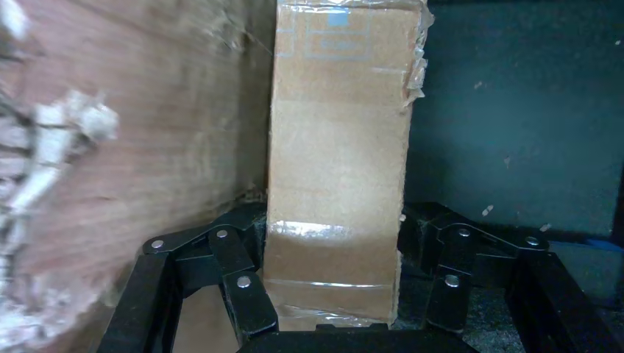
### i need the depth for the box at (x=338, y=146)
Measure in centimetres. Roughly is fine. Write numbers in words.
Thirteen centimetres.

### i need the depth for point (x=599, y=254)
Measure in centimetres. Roughly is fine. Write numbers in words.
Twenty-two centimetres.

### i need the depth for point (x=377, y=113)
Measure in centimetres. Roughly is fine. Write numbers in words.
Thirteen centimetres.

### i need the depth for point (x=506, y=106)
Measure in centimetres. Roughly is fine. Write numbers in words.
Twenty-three centimetres.

### i need the depth for point (x=305, y=87)
Measure in centimetres. Roughly is fine. Write numbers in words.
Thirteen centimetres.

### i need the depth for point (x=558, y=54)
Measure in centimetres. Roughly is fine. Write numbers in words.
Twenty-two centimetres.

